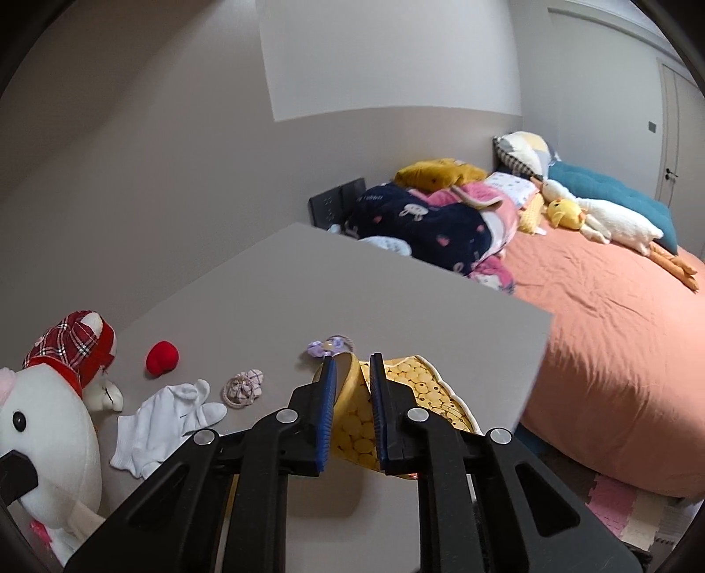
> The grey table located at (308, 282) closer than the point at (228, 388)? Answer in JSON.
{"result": false}
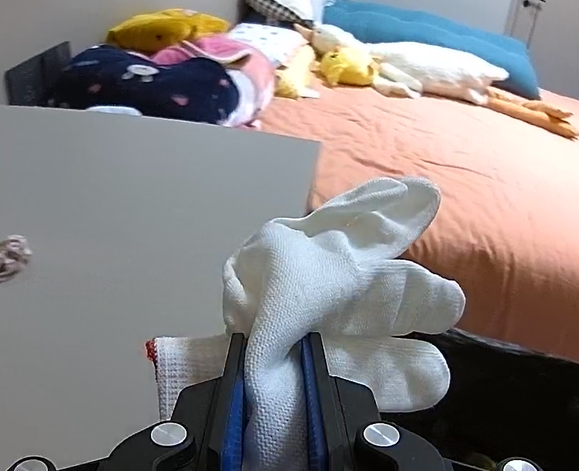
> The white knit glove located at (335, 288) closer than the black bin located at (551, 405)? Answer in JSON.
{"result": true}
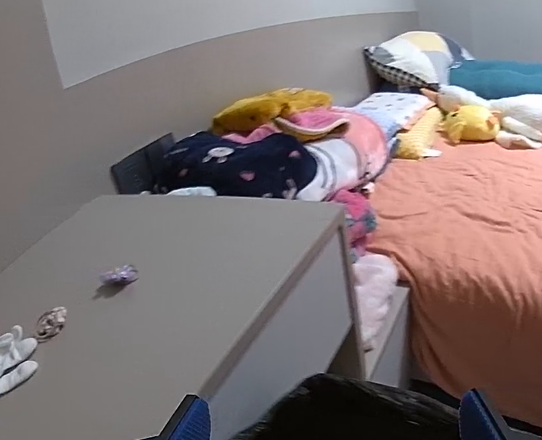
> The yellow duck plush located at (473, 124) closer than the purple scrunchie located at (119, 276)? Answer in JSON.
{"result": false}
